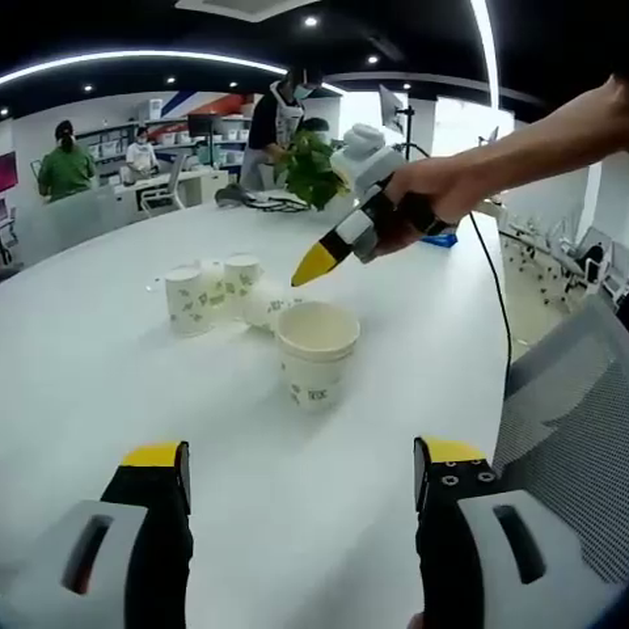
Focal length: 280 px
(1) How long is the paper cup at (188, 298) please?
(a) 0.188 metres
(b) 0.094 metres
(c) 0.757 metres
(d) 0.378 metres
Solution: b
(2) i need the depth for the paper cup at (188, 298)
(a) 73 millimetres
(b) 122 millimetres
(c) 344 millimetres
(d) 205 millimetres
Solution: c
